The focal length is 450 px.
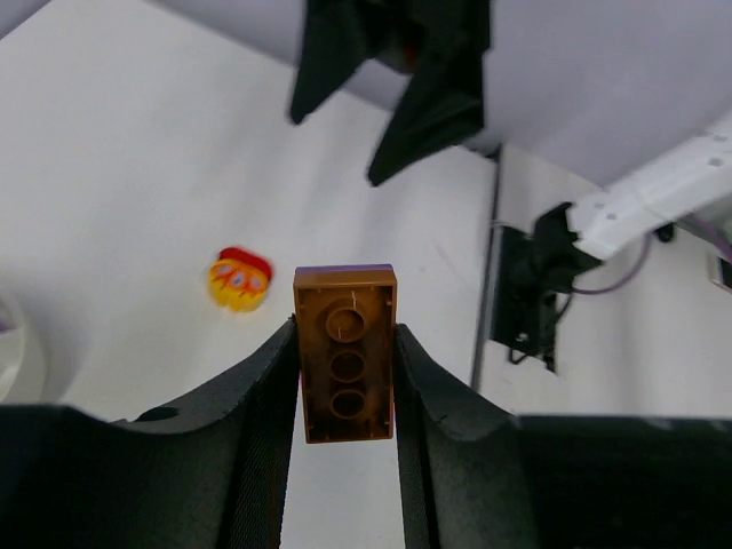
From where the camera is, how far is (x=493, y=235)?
69.0 centimetres

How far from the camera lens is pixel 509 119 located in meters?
0.762

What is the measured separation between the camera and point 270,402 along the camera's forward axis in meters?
0.101

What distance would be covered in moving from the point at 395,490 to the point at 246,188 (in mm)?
402

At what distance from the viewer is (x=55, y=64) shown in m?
0.569

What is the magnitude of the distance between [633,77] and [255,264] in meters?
0.615

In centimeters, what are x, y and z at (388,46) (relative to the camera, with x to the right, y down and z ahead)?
(1.6, -15.4, 29.6)

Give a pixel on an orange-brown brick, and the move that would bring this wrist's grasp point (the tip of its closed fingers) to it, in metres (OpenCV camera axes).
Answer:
(347, 389), offset (0.000, 0.020, 0.002)

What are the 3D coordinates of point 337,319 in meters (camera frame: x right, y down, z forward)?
(-0.008, 0.014, 0.144)

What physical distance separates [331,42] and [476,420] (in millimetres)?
290

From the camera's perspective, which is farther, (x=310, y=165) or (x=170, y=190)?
(x=310, y=165)

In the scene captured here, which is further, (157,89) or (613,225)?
(157,89)

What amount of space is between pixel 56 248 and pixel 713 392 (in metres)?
0.927

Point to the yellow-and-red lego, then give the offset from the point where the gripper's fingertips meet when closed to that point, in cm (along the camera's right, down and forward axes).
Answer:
(240, 280), offset (-12.8, -1.4, 33.5)

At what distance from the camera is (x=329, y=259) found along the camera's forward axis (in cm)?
57.2

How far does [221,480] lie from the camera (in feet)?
0.222

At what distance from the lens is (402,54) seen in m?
0.292

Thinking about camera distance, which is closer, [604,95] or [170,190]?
[170,190]

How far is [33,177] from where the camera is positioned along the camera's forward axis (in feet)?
1.611
